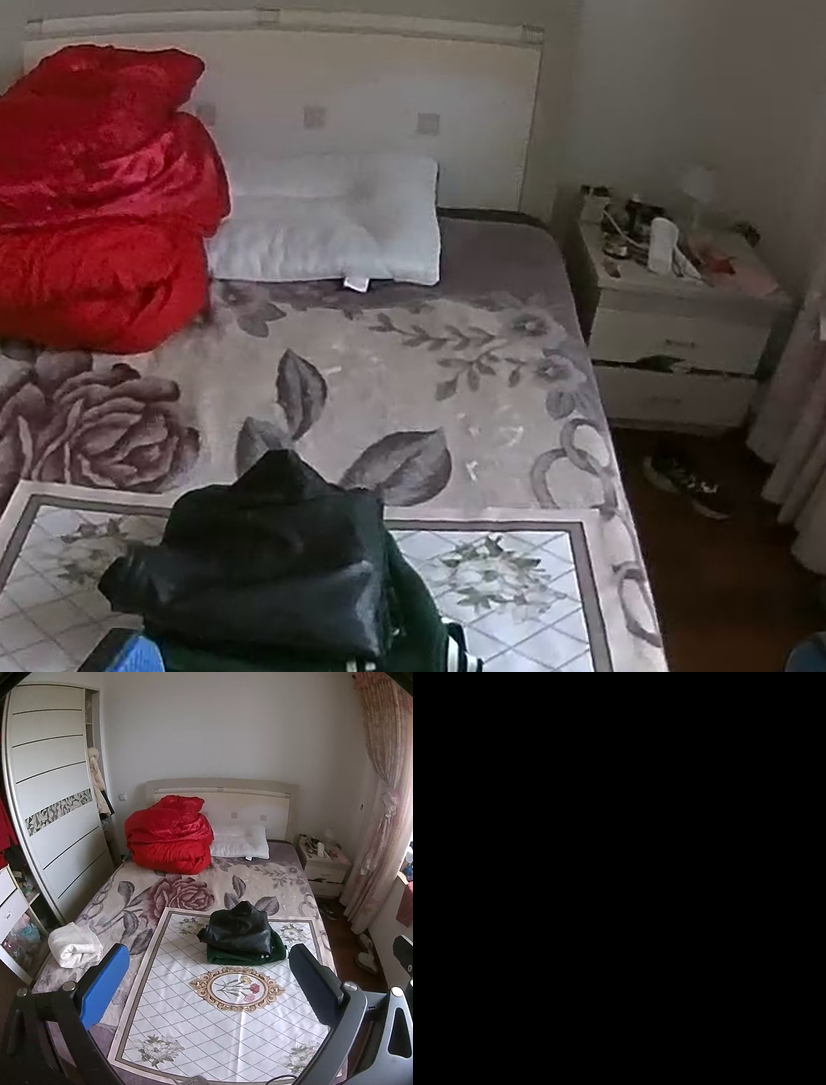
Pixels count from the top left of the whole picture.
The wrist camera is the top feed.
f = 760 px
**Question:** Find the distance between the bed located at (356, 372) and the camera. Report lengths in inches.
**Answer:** Approx. 51.7 in

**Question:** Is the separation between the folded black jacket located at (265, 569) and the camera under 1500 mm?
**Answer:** Yes

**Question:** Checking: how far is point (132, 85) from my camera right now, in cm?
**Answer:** Approx. 140.2 cm

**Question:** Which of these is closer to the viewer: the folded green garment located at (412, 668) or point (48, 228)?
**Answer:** The folded green garment located at (412, 668)

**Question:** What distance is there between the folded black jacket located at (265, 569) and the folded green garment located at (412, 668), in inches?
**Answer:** Approx. 7.8 in

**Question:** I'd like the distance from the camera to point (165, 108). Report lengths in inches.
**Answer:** Approx. 57.9 in

